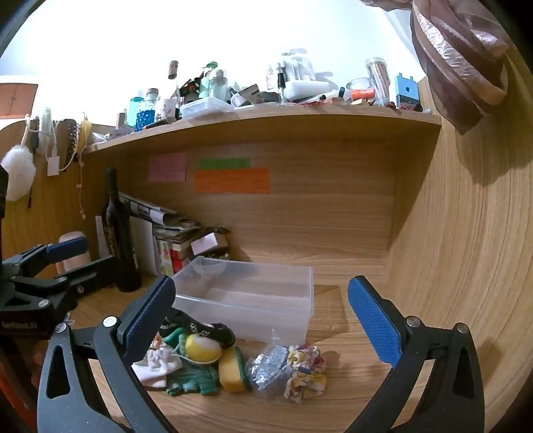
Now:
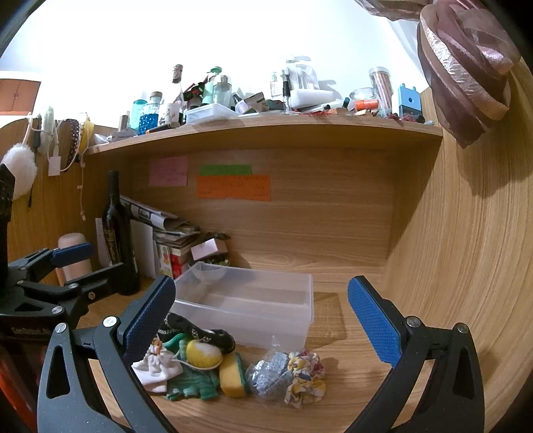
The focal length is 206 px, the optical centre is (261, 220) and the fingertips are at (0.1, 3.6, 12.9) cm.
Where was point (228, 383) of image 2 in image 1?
[228, 377]
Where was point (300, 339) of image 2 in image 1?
[300, 333]
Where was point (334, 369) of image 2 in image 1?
[336, 363]
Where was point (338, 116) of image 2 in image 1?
[334, 105]
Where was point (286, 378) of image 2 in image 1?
[286, 372]
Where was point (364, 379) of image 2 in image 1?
[366, 373]
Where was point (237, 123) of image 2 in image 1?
[232, 115]
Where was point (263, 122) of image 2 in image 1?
[258, 114]
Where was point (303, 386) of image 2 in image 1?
[302, 380]
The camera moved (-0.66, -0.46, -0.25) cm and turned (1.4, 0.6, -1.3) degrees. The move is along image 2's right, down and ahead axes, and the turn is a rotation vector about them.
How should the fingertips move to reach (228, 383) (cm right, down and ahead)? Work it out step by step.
In image 1: (228, 377)
Lens distortion: too large to triangulate
Estimated depth ≈ 18.6 cm
Right of the camera ≈ -3.8 cm
Down from the camera ≈ 19.4 cm
From the fingertips = (right, down, depth) - fingertips = (-3.8, 19.4, 18.6) - (0.1, 3.6, 12.9) = (-3.9, 15.8, 5.7) cm
Is that point where the fingertips would close? no
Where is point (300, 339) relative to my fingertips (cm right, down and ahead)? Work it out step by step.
In image 1: (300, 333)
Lens distortion: too large to triangulate
Estimated depth ≈ 27.0 cm
Right of the camera ≈ 6.0 cm
Down from the camera ≈ 18.1 cm
From the fingertips = (right, down, depth) - fingertips = (6.0, 18.1, 27.0) - (0.1, 3.6, 12.9) = (5.9, 14.5, 14.1) cm
Is that point where the fingertips would close? no
